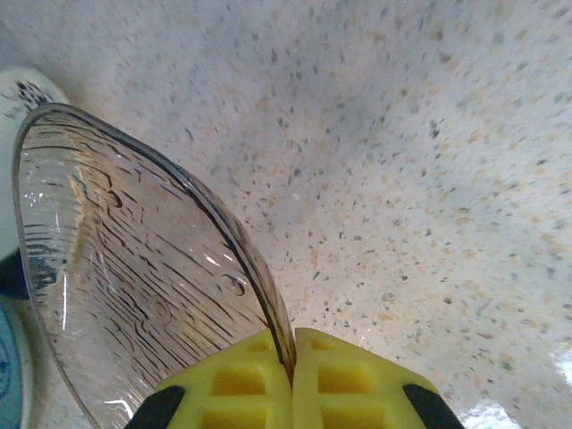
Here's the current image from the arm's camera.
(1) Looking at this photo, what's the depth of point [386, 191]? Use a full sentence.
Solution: The estimated depth of point [386, 191] from the camera is 139 mm.
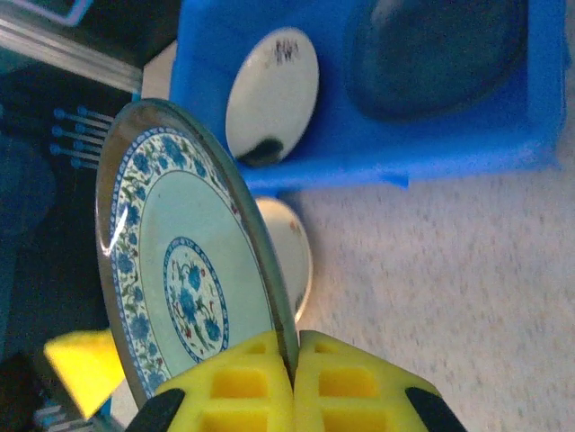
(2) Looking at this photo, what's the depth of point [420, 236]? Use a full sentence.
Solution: The estimated depth of point [420, 236] from the camera is 278 mm.
